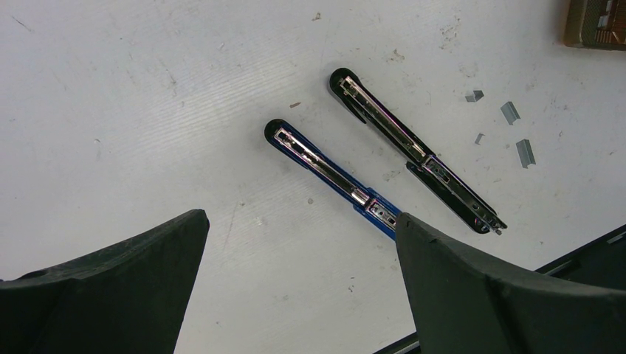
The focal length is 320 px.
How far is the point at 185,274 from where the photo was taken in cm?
12.4

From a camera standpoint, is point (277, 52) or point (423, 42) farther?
point (423, 42)

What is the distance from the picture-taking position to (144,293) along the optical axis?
94 mm

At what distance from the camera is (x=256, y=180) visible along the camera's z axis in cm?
35.6

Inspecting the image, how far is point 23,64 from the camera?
11.57 inches

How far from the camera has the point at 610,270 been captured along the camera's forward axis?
47.4cm

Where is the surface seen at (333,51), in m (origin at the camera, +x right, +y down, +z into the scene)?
(0.024, -0.138, 0.340)

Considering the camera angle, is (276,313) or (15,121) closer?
(15,121)

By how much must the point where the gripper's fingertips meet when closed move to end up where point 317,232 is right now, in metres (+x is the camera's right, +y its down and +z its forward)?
(0.012, 0.045, 0.233)

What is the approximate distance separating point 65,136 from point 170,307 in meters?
0.294

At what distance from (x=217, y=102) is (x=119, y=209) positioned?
0.154m

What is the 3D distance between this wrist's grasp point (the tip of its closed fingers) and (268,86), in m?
0.224

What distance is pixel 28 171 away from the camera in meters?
0.314

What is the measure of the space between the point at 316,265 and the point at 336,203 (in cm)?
8.2

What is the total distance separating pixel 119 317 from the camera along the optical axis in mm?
82

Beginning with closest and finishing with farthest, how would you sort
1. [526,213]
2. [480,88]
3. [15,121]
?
[15,121]
[480,88]
[526,213]

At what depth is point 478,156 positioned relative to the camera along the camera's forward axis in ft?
1.304

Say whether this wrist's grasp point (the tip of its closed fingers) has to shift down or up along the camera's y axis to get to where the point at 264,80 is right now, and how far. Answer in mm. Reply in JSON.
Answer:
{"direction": "up", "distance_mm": 123}

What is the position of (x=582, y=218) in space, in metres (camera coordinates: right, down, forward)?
(0.385, 0.053, 0.447)

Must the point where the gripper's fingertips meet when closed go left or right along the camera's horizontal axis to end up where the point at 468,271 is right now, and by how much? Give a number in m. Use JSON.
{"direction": "right", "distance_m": 0.045}

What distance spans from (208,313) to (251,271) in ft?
0.240

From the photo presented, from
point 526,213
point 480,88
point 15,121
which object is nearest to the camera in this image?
point 15,121

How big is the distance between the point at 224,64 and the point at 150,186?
15.0cm

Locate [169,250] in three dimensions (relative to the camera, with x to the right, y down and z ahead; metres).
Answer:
(-0.049, 0.024, 0.110)

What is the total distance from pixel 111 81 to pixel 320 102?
0.210m

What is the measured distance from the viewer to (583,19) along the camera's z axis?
35.1 cm

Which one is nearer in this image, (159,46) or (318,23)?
(159,46)
